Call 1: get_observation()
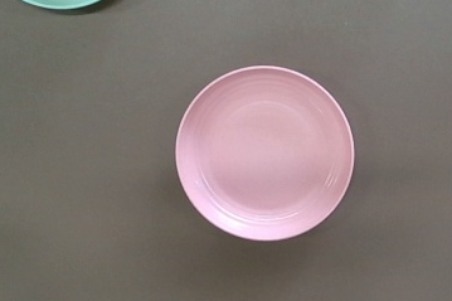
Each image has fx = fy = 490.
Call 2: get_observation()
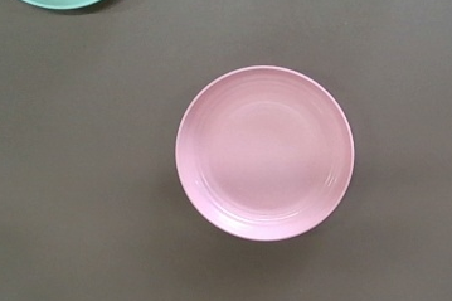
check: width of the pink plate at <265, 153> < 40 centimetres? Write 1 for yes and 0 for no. 1
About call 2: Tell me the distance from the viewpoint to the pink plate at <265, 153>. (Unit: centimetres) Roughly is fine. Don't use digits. fifty-six centimetres
